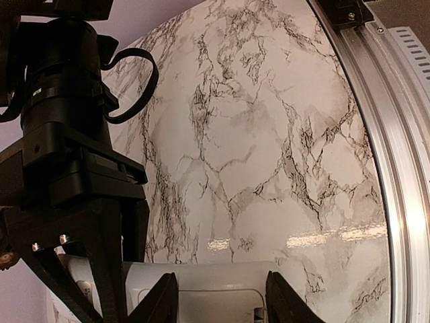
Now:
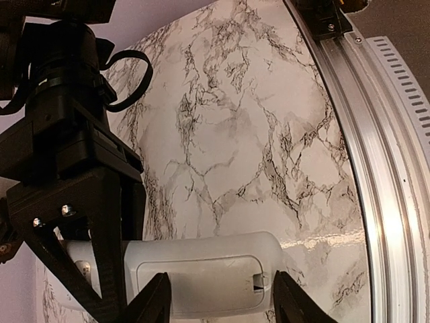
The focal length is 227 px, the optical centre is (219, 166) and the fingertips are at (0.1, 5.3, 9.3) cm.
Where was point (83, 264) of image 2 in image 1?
[85, 285]
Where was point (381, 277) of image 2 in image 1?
[402, 282]
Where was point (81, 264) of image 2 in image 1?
[83, 284]
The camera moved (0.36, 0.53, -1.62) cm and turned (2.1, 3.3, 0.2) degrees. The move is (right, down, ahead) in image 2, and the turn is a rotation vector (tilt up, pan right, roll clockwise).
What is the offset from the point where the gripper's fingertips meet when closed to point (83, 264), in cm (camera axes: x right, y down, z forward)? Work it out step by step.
In image 1: (85, 285)
Lens distortion: too large to triangulate
Estimated depth ≈ 9.9 cm
Right of the camera ≈ -7.2 cm
Down from the camera ≈ 5.3 cm
From the fingertips = (right, down, depth) - fingertips = (-7.2, 5.3, 9.9) - (0.1, 5.3, 9.3) = (-7.3, 0.0, 0.6) cm
Would the fingertips close on that exact spot? no
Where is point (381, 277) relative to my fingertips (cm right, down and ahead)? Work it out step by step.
In image 1: (402, 282)
Lens distortion: too large to triangulate
Estimated depth ≈ 16.2 cm
Right of the camera ≈ 15.8 cm
Down from the camera ≈ 10.7 cm
From the fingertips = (right, down, depth) - fingertips = (15.8, 10.7, 16.2) - (0.1, 5.3, 9.3) = (15.7, 5.4, 6.9) cm
Would the fingertips close on that exact spot? no
